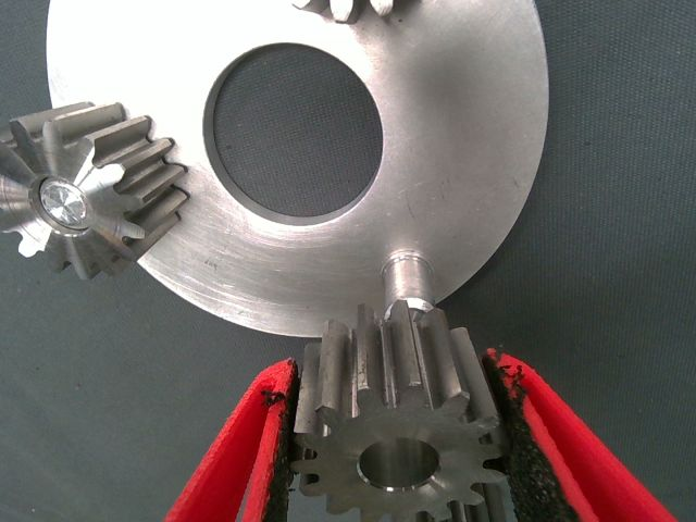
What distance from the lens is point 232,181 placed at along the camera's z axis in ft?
0.423

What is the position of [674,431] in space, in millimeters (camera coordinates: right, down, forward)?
(133, 73, 172)

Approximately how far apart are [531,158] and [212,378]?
146 millimetres

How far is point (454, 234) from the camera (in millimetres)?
126

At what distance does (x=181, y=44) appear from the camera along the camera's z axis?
0.344 feet

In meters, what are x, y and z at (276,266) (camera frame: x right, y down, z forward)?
(-0.025, 0.004, 0.136)

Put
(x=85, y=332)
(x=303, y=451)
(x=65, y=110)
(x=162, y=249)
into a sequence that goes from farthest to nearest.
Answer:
1. (x=85, y=332)
2. (x=162, y=249)
3. (x=65, y=110)
4. (x=303, y=451)

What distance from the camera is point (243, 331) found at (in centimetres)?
15.9

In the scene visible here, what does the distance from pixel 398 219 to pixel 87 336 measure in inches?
5.33

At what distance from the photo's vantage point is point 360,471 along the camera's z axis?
80 millimetres

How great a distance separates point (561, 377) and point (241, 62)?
157 millimetres

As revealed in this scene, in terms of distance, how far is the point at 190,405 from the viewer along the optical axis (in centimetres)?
18.2

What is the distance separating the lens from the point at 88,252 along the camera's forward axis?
105 millimetres

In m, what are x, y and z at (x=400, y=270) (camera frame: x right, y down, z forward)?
(0.014, 0.004, 0.124)

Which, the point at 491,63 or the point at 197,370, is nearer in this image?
the point at 491,63

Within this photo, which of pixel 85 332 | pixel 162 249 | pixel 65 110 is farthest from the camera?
pixel 85 332

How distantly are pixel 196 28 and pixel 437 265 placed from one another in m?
0.093

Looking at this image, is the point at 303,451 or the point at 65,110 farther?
the point at 65,110

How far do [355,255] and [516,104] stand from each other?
62mm

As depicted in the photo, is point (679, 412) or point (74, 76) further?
point (679, 412)

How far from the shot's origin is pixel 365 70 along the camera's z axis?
0.348 feet

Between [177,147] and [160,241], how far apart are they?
0.107ft

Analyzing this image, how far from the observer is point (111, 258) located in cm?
10.6
